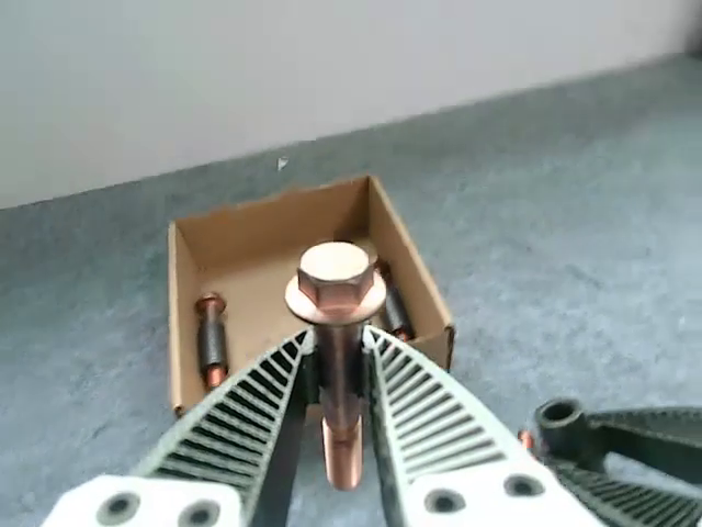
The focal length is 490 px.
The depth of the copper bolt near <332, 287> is 0.10 metres.
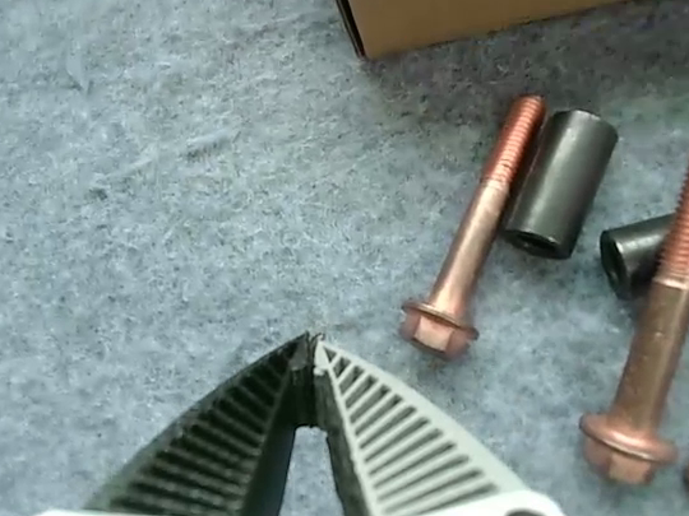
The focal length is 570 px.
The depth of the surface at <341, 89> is 0.18 metres.
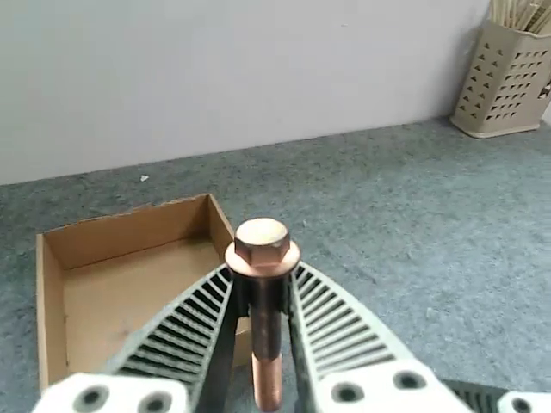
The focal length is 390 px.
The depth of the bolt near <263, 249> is 0.10 metres.
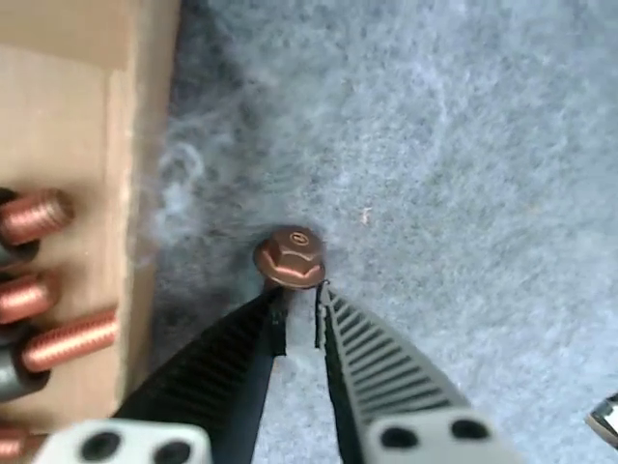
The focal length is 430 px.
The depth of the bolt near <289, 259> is 0.11 metres.
